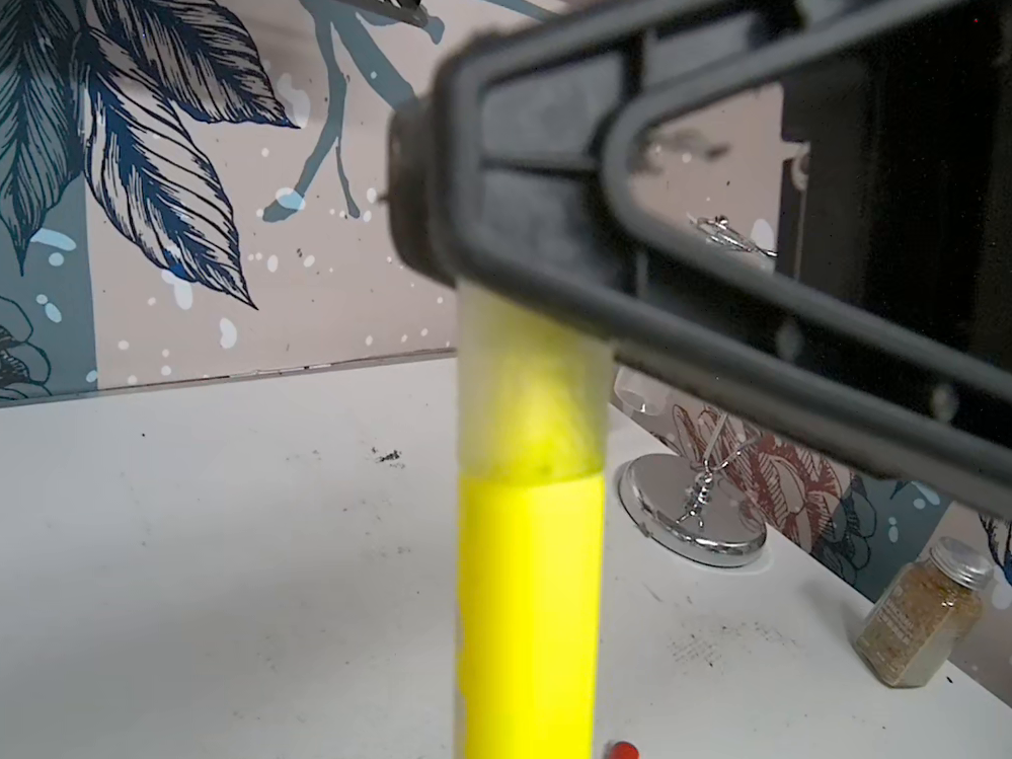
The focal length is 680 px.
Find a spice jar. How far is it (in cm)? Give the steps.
Position in the image: (924, 614)
Edges: (876, 674), (975, 549)
Apparent span = sqrt((975 - 876)**2 + (674 - 549)**2) = 159 px
True span ~ 12.0 cm
Depth = focal length * true span / apparent span = 680 * 12.0 / 159 = 51.3 cm
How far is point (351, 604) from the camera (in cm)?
45.5
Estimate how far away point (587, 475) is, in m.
0.067
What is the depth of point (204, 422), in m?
0.569
